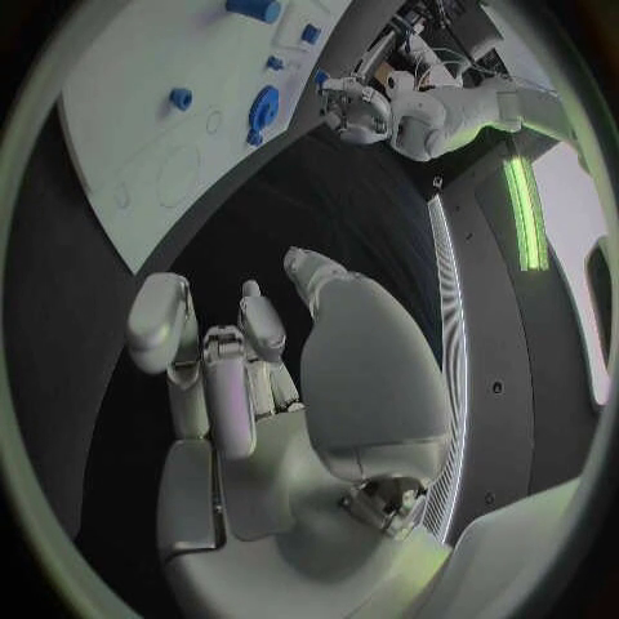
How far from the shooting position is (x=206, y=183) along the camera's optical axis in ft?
0.66

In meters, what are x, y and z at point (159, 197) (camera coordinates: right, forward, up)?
(-0.153, 0.130, 0.094)

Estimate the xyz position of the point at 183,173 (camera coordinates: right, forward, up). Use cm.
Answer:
(-13.7, 14.5, 12.3)

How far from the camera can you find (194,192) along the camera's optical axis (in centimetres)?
18.5

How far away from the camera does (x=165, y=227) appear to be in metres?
0.17

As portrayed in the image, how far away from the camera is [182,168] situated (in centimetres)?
13.8

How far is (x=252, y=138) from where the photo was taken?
217 millimetres

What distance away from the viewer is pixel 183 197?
0.562ft

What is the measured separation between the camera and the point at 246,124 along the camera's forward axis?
191 mm

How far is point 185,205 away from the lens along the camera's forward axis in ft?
0.60

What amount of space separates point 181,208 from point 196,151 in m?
0.06

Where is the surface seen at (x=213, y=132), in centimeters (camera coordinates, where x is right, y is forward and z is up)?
(-10.6, 14.5, 16.5)

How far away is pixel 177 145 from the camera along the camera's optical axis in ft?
0.36
